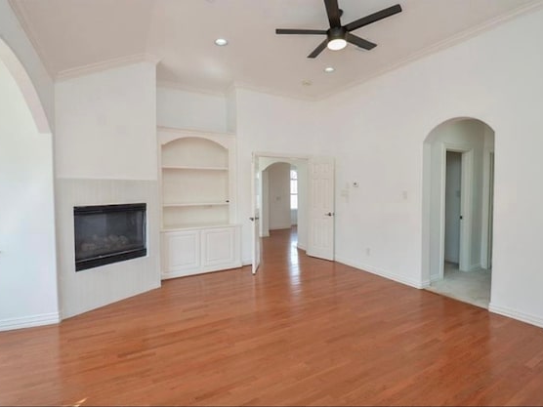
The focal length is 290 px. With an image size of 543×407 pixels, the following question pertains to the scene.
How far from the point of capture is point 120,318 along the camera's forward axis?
3481mm

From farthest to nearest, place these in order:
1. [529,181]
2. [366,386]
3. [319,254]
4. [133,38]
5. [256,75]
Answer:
[319,254], [256,75], [133,38], [529,181], [366,386]

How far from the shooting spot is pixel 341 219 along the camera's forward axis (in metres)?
5.81

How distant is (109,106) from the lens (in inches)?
157

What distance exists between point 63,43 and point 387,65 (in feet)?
14.0

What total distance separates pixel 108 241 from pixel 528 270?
16.8ft

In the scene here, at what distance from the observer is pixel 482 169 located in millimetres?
4944

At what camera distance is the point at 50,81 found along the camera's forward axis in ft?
11.4

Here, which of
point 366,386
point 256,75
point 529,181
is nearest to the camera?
point 366,386

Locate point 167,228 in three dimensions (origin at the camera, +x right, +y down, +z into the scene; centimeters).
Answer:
(-174, 43, 501)

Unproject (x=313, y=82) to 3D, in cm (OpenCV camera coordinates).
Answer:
(78, -221, 533)

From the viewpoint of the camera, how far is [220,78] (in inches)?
207

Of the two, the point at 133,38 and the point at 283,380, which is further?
the point at 133,38

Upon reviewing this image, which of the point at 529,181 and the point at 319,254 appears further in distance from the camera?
the point at 319,254

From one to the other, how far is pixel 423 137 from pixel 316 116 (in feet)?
8.46

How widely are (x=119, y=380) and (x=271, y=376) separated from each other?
3.88 feet

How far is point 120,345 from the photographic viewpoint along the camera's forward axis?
2.88 m

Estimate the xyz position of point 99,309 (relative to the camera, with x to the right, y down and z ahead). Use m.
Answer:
(-2.14, 1.33, 3.75)

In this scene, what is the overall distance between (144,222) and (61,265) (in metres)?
1.15

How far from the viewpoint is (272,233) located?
981 centimetres

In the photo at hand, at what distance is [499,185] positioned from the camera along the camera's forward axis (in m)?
3.37

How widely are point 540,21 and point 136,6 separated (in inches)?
167
